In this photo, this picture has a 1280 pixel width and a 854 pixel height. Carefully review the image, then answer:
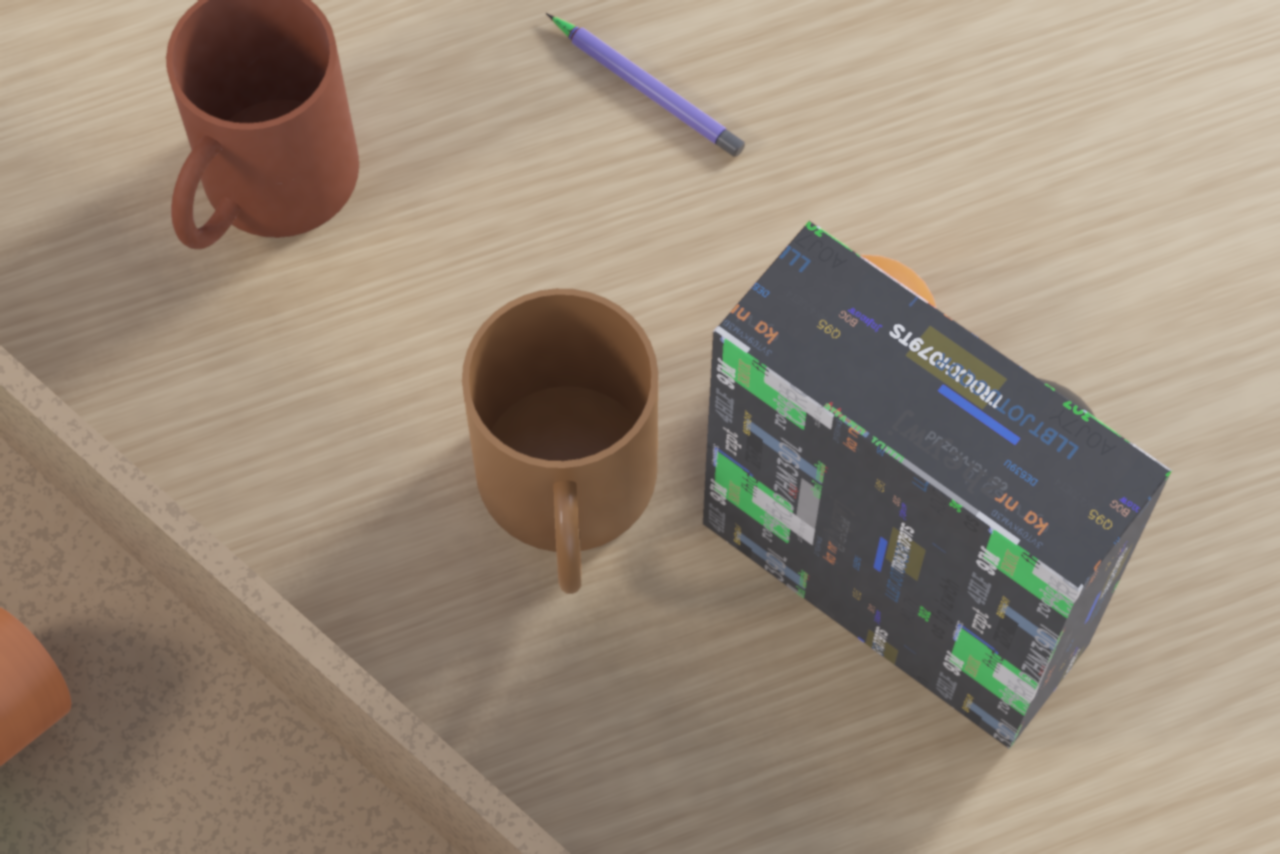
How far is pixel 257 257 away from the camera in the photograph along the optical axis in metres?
1.286

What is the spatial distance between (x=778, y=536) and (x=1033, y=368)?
0.554 feet

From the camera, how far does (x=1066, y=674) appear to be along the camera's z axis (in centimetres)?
120.2

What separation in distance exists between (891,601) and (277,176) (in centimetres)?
34.3

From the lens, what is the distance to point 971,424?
102.5cm

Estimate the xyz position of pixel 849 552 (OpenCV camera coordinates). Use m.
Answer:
(0.087, 0.052, 1.130)

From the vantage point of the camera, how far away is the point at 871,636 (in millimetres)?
1195

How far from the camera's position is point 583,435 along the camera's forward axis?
4.085 ft

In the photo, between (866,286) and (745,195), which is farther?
(745,195)

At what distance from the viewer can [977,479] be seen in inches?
39.99

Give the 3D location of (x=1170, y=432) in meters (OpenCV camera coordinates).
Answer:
(0.245, 0.003, 1.249)

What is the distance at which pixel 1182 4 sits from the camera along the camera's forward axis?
1.339 meters

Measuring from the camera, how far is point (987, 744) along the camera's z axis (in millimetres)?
1191

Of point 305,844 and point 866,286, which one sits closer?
point 866,286

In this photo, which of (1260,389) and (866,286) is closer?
(866,286)

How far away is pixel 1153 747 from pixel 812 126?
34.2cm

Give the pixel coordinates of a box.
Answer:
(917, 482)

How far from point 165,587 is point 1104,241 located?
1.537 feet
